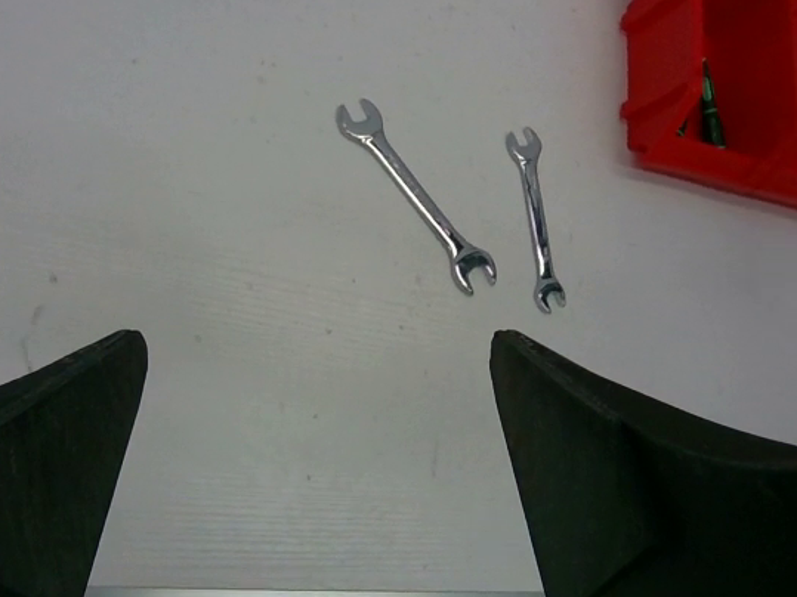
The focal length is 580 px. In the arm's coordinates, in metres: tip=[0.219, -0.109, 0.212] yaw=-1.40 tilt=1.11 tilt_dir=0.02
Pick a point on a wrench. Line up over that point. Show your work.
Wrench: pixel (524, 154)
Where the gripper would land: (230, 375)
Error right in the image ≈ 0.226 m
Error up in the image ≈ 0.177 m
Image right, in the arm's axes = (cos(yaw), sin(yaw)) = (cos(-1.40), sin(-1.40)) = (0.170, -0.985)
Image up, in the arm's axes = (-sin(yaw), cos(yaw)) = (0.985, 0.170)
Move = error right * image right + error up * image up = 0.226 * (0.170, -0.985) + 0.177 * (0.985, 0.170) = (0.213, -0.193) m
Target = tip + move = (0.219, -0.109) + (0.213, -0.193) = (0.432, -0.302) m
Distance to move = sqrt(0.213^2 + (-0.193)^2) = 0.287 m
Already lined up (within 0.02 m)? 0.287 >= 0.02, so no
